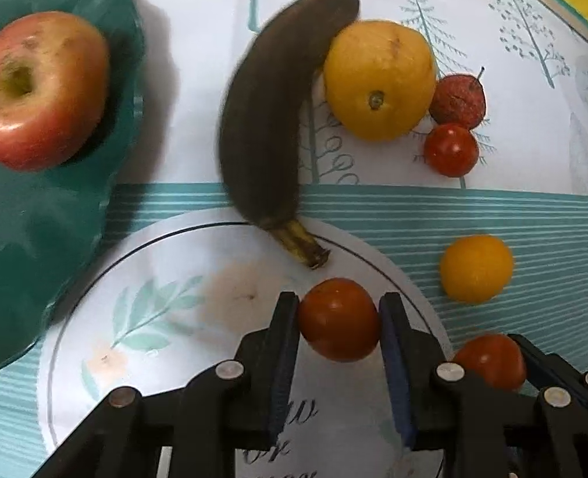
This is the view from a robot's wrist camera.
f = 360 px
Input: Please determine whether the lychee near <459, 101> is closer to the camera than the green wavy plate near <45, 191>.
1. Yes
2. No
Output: 2.
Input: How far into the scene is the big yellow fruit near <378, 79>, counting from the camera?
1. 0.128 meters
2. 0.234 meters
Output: 1.
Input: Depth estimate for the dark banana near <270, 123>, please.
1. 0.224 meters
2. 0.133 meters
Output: 2.
